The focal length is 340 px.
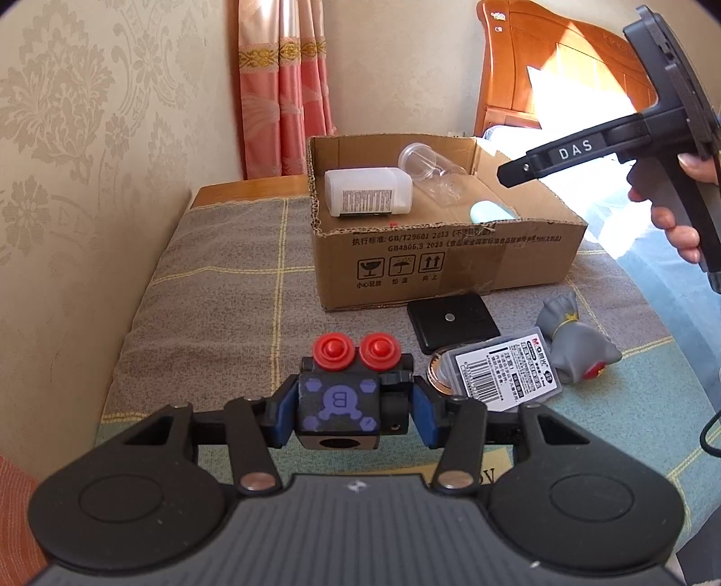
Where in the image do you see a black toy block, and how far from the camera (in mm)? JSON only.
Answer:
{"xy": [345, 406], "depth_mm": 125}

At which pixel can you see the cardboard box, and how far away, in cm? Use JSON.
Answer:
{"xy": [451, 262], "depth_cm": 25.7}

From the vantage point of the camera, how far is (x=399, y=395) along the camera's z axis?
132 mm

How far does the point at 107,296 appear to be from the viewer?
230 millimetres

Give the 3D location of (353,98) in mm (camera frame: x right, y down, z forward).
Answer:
(-12, -855, 1220)

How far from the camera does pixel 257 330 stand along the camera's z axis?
26.3 cm

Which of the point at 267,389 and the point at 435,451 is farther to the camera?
the point at 267,389

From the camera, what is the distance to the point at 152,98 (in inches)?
11.34

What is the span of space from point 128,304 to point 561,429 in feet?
1.092

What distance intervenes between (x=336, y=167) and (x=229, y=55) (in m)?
0.523

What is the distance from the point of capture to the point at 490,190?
16.72 inches

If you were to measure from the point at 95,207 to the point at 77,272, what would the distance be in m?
0.061

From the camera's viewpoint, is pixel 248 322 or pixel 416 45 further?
pixel 416 45

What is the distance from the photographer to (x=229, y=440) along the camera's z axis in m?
0.074

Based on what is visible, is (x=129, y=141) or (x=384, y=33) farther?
(x=384, y=33)

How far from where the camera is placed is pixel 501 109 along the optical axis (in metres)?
1.130

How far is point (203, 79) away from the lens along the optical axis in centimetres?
45.5

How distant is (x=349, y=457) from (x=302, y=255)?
20.5 cm

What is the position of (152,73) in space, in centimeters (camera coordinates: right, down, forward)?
(-24.0, -27.1, 27.3)
